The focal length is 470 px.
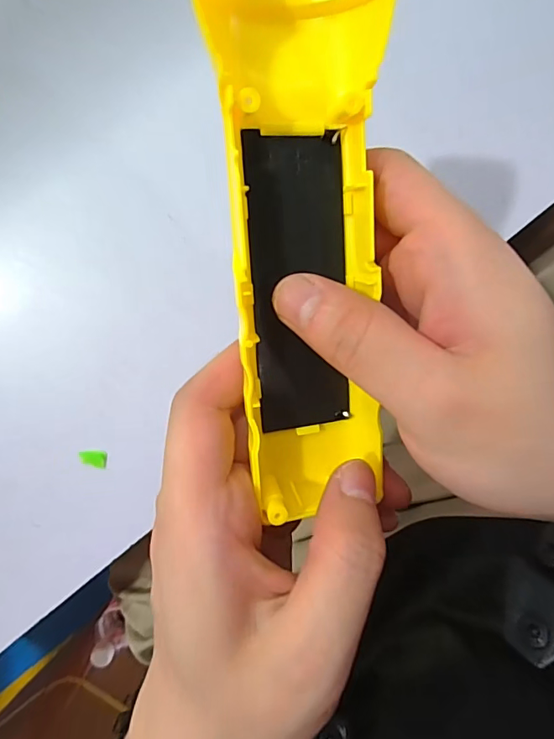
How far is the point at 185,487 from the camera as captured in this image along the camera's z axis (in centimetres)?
13.7

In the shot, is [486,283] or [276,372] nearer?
[486,283]

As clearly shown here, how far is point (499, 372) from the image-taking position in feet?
0.382

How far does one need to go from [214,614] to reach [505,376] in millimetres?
98

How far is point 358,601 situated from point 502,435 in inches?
2.23

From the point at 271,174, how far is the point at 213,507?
0.097m

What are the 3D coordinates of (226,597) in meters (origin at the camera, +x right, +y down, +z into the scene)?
(-0.013, 0.060, 0.130)

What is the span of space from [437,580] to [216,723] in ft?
0.493

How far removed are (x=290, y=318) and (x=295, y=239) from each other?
25 mm

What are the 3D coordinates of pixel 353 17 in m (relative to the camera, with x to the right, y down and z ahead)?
(0.021, -0.095, 0.118)

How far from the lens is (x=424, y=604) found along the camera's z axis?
241mm

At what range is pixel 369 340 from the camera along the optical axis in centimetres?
12.6

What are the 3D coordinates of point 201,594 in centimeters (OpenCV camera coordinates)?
(-1.9, 5.8, 12.8)

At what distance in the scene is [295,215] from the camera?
14.0cm

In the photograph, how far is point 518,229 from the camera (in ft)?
0.881

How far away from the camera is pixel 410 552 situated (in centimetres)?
25.8

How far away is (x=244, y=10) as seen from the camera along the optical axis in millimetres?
123

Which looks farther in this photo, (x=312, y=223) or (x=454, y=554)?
(x=454, y=554)

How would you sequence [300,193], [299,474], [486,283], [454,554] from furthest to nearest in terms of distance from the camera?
[454,554], [299,474], [300,193], [486,283]

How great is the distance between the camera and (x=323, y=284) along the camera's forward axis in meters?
0.137

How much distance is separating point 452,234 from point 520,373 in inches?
1.63

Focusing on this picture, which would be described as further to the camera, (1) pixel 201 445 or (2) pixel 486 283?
(1) pixel 201 445

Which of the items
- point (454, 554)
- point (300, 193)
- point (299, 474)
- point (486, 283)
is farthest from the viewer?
point (454, 554)
